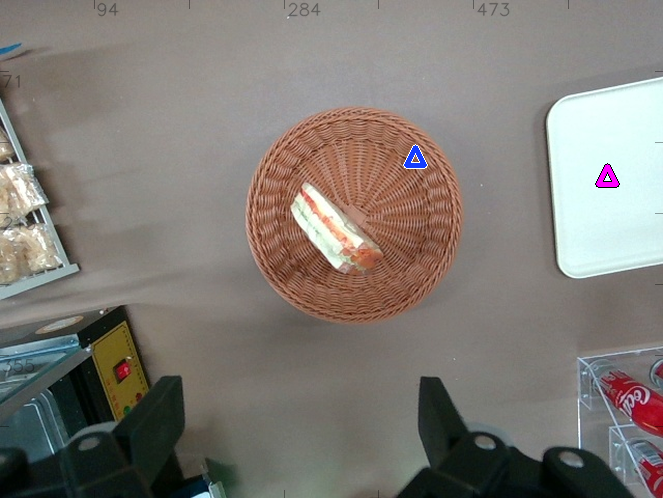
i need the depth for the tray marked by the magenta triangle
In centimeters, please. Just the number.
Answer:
57.5
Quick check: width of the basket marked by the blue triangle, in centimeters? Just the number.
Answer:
29.2
